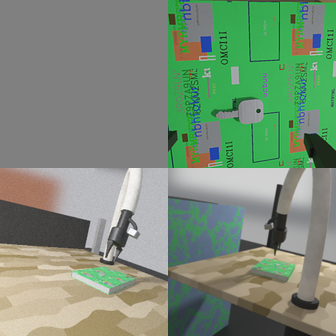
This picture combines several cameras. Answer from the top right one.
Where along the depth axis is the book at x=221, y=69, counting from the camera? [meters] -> About 0.170 m.
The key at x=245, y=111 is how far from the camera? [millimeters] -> About 178 mm.
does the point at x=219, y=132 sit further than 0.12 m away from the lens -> Yes.
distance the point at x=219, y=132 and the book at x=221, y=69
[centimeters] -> About 5.3 cm.
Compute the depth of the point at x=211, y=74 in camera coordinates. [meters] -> About 0.169 m.
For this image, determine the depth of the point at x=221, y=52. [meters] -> About 0.167 m.
